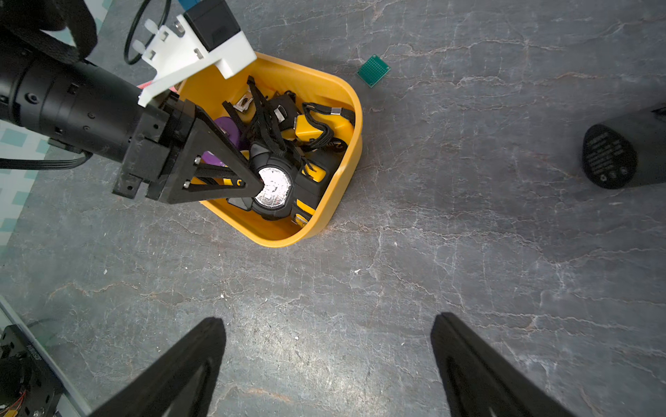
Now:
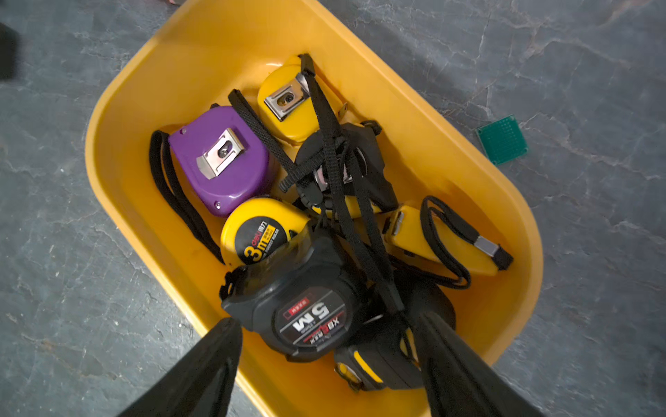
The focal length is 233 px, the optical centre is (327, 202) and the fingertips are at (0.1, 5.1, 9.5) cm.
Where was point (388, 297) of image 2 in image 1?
[294, 153]
